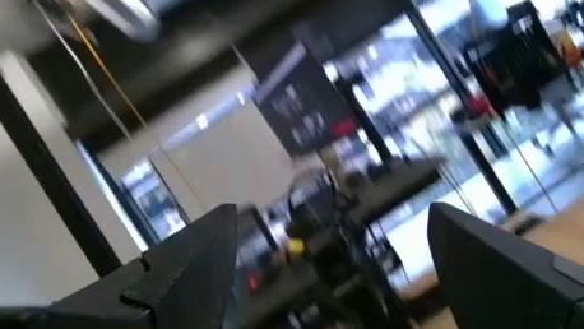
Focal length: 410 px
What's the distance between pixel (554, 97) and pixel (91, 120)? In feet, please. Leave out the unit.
11.6
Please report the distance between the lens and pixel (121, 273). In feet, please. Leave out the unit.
0.2
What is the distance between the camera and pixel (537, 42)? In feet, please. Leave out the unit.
9.6
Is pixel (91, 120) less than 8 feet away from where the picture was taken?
No
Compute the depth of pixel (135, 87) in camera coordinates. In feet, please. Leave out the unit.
10.8
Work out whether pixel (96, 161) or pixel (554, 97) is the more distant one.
pixel (96, 161)
